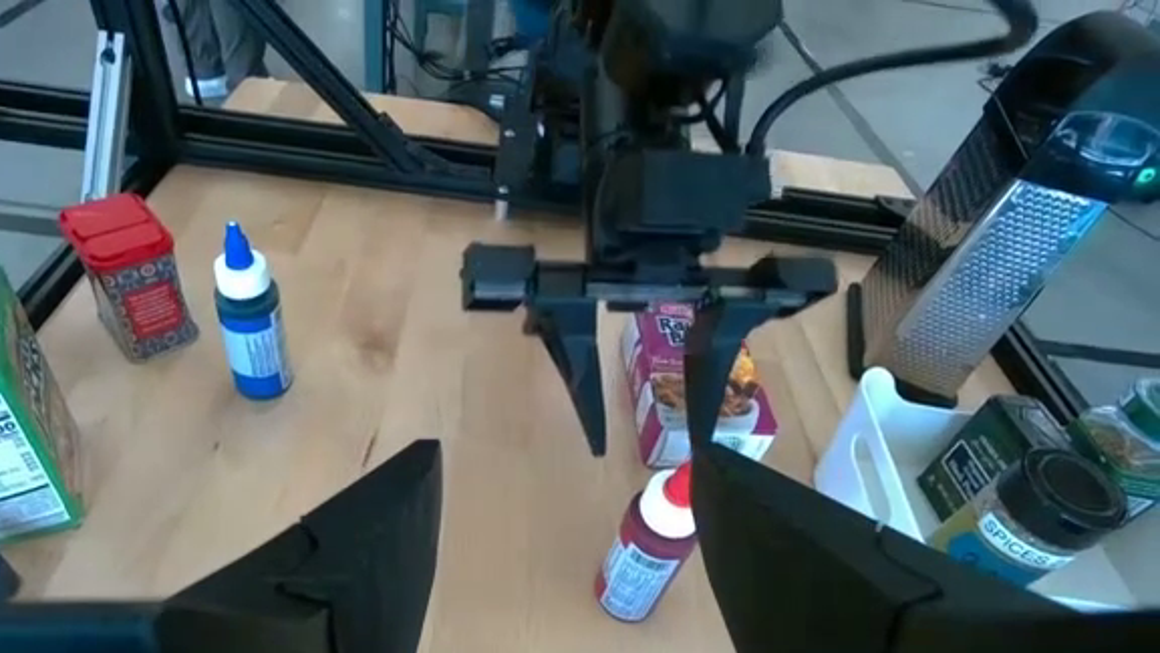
Depth to the bottle at column 248, row 313, please.
0.360 m
open gripper how much for the bottle at column 248, row 313?
0.033 m
